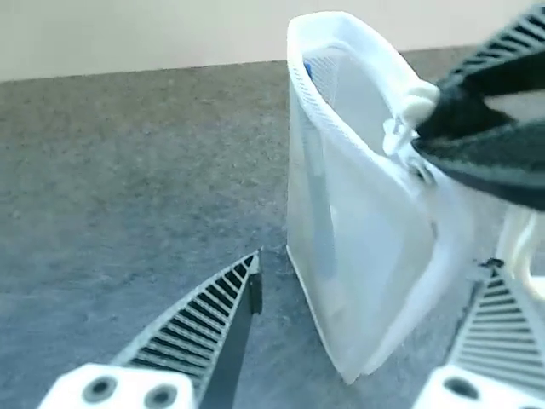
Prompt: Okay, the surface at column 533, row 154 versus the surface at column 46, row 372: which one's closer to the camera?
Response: surface at column 533, row 154

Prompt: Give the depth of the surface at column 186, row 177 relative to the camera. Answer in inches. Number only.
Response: 15.6

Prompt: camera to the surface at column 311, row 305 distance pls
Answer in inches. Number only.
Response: 12.0

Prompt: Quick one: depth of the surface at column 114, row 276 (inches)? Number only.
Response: 12.8

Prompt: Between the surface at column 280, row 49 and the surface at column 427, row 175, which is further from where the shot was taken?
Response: surface at column 280, row 49

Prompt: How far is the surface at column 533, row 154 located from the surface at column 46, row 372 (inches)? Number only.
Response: 12.4

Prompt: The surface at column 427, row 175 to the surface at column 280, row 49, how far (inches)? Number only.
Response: 17.5

